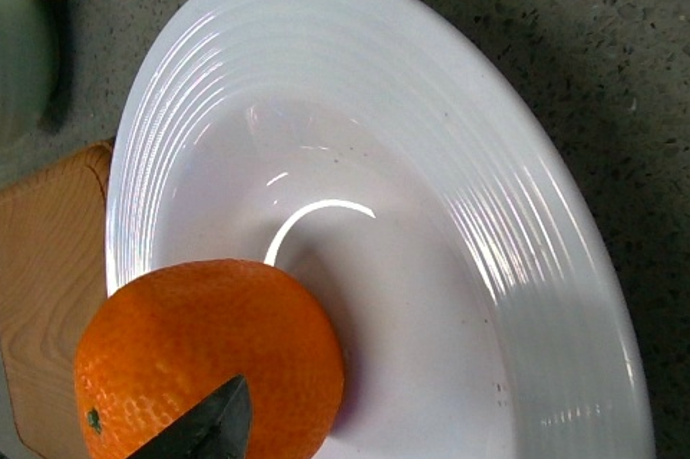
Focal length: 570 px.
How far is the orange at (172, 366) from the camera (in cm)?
15.6
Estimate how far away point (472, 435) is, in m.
0.15
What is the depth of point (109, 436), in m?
0.14
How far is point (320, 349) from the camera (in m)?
0.17
